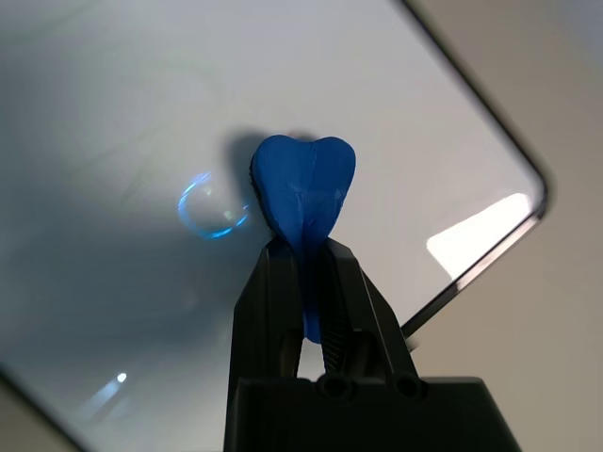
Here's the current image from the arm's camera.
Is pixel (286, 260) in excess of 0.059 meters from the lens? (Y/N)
Y
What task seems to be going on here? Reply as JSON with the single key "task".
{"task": "wiping a whiteboard with a blue eraser"}
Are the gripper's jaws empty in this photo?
No, the jaws are pinching a soft-looking blue item.
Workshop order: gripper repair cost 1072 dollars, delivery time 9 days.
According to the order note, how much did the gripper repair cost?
1072 dollars
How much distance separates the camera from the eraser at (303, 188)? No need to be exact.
Approximately 0.13 meters
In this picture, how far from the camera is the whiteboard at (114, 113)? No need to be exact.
Approximately 0.15 meters
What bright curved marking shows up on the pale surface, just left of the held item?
A glowing blue broken ring, or arc, shows on the surface.
